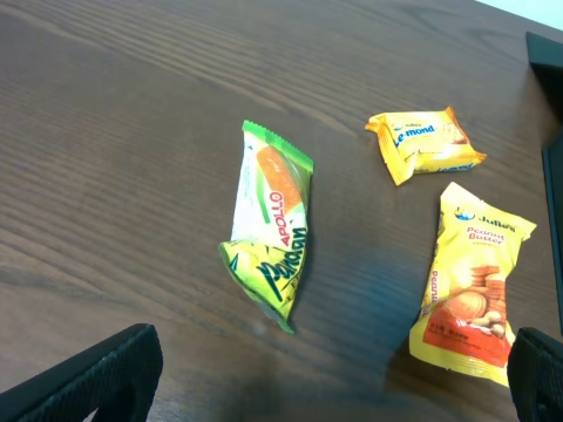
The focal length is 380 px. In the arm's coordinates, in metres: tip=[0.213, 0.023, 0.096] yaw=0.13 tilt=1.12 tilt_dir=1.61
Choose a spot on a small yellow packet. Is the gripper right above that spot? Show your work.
Small yellow packet: at (263, 253)
Going straight down, the gripper lands at: (282, 417)
Gap right in the picture ≈ -0.019 m
Gap up in the picture ≈ 0.070 m
Picture right, in the arm's axes = (cos(yaw), sin(yaw)) = (cos(0.13), sin(0.13)) = (0.992, 0.130)
Picture up, in the arm's axes = (-sin(yaw), cos(yaw)) = (-0.130, 0.992)
Move = gap right * picture right + gap up * picture up = -0.019 * (0.992, 0.130) + 0.070 * (-0.130, 0.992) = (-0.028, 0.067) m
New position = tip + move = (0.213, 0.023) + (-0.028, 0.067) = (0.185, 0.090) m
Length of the move = sqrt((-0.028)^2 + 0.067^2) = 0.073 m
Lined up (within 0.02 m)? 0.073 >= 0.02, so no
